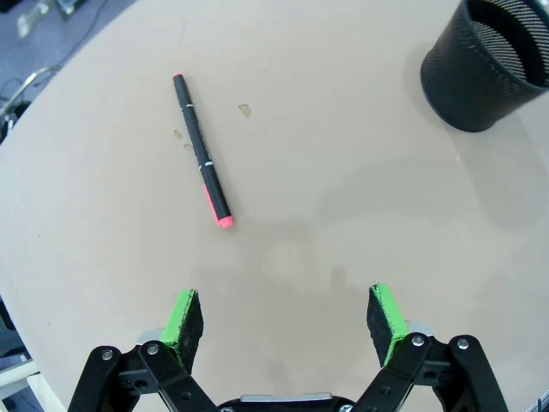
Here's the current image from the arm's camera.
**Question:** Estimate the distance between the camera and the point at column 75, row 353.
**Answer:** Close to 24.9 centimeters.

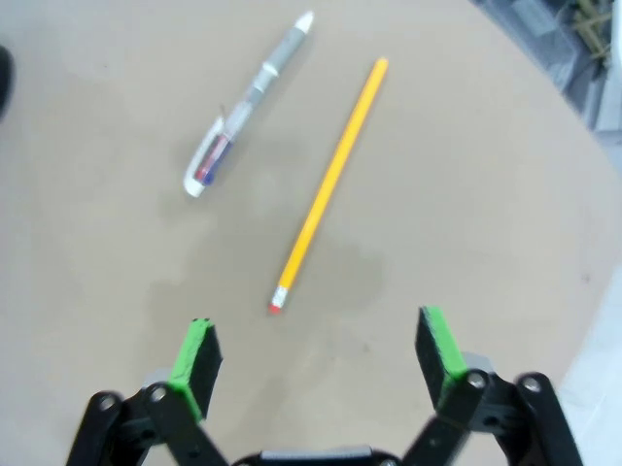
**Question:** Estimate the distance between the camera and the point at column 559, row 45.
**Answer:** Close to 114.5 centimeters.

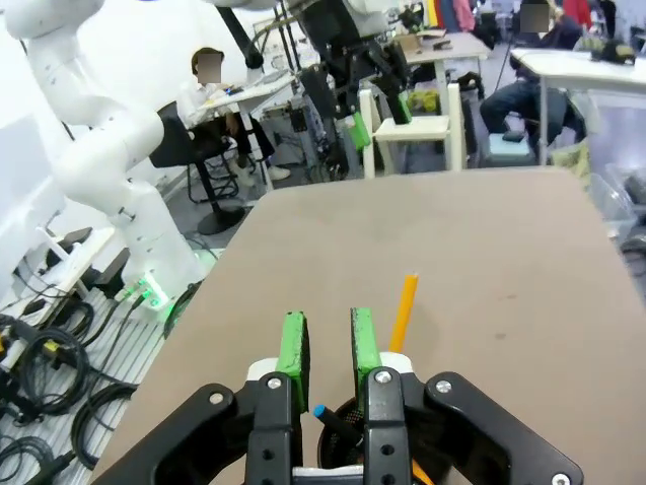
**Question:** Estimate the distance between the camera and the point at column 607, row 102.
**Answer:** Close to 270.4 centimeters.

